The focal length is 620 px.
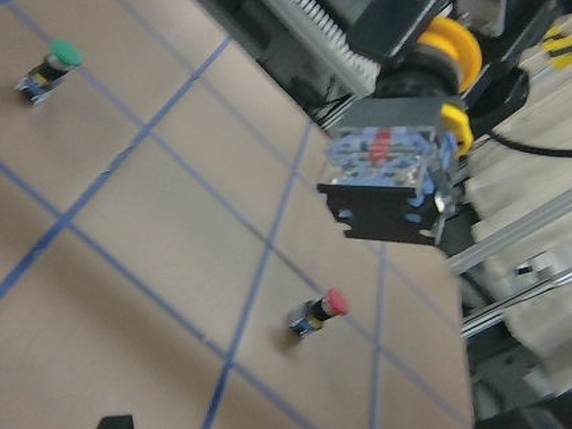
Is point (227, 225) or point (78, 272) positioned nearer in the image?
point (78, 272)

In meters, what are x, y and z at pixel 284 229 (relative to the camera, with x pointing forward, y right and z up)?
(0.968, -0.002, -0.023)

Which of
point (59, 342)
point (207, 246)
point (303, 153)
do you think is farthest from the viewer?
point (303, 153)

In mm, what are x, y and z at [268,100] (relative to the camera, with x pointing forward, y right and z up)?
(1193, -34, 222)

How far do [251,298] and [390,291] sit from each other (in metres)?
0.40

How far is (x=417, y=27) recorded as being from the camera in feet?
0.95

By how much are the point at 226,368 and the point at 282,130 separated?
1.855ft

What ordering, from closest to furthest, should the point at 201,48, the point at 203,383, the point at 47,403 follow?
the point at 47,403 → the point at 203,383 → the point at 201,48

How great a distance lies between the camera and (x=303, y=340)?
84.6cm

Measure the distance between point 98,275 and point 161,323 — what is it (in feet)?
0.28

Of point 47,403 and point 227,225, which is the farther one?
point 227,225

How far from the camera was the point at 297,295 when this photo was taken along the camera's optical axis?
896mm

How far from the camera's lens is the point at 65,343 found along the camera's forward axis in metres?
0.57

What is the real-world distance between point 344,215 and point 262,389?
18.13 inches

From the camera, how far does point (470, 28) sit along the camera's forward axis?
0.985 feet

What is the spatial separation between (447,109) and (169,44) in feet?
2.64

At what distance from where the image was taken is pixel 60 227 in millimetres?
634

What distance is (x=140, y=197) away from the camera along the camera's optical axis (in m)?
0.75

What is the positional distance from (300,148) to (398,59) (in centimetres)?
88.1

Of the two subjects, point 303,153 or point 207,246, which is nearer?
point 207,246

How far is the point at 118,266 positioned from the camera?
0.67 m

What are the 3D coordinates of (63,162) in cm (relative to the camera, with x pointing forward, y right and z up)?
(68.6, -25.1, 5.8)

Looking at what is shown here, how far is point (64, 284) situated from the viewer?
1.965 feet
